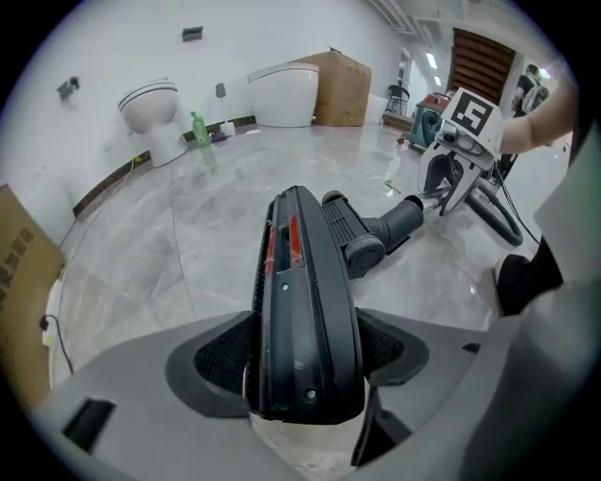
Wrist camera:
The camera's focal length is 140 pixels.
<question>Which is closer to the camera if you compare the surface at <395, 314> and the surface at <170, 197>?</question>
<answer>the surface at <395, 314></answer>
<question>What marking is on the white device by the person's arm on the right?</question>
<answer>A black-and-white square fiducial-style marker</answer>
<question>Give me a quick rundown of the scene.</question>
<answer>It's a white-walled room with a shiny, marble-look floor, seen through a fisheye wrist camera. The gripper is holding a dark vacuum-style floor head with red strips, and bathroom fixtures, cardboard and a green bottle sit around the edges. A person's arm is by a white device on the right.</answer>
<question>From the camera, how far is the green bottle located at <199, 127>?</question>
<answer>61.6cm</answer>
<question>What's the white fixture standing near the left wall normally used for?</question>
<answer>It's a toilet, used for going to the bathroom and flushing away waste.</answer>
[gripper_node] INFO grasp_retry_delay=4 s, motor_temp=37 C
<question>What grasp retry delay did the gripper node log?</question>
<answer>4 s</answer>
